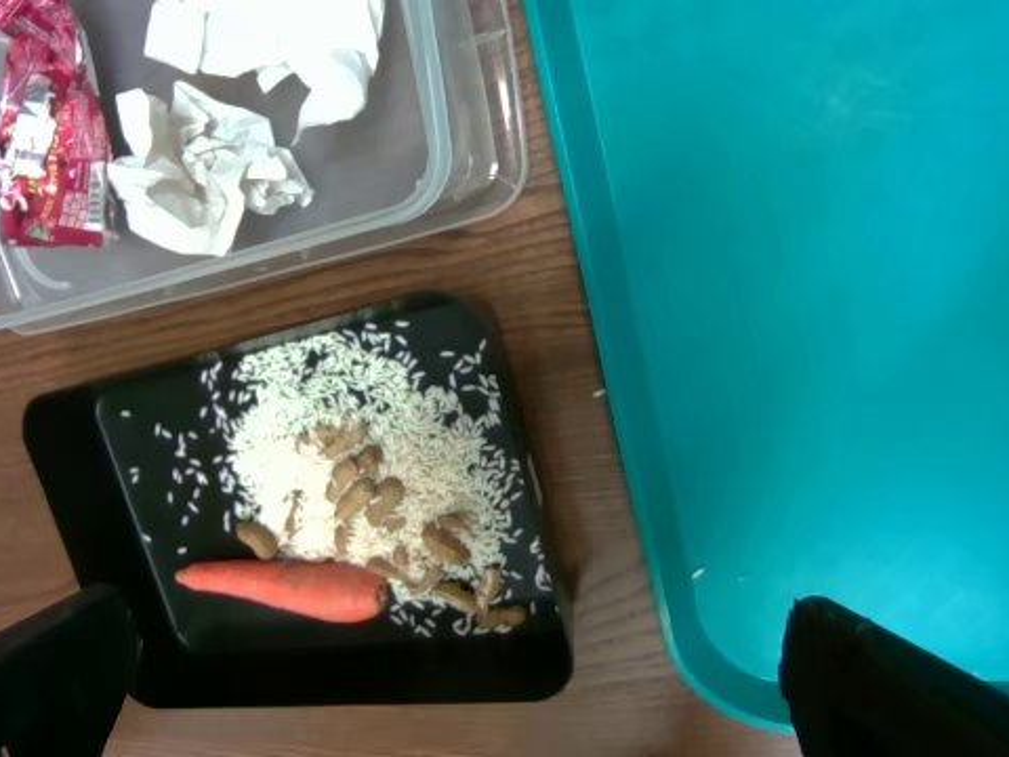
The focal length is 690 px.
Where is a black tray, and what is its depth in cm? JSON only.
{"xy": [236, 652], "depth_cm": 40.4}
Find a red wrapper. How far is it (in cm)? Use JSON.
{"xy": [53, 154], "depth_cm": 33.0}
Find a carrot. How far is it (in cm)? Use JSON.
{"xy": [335, 591], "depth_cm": 34.5}
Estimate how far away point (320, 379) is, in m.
0.339
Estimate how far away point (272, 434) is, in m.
0.355
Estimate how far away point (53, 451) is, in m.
0.373
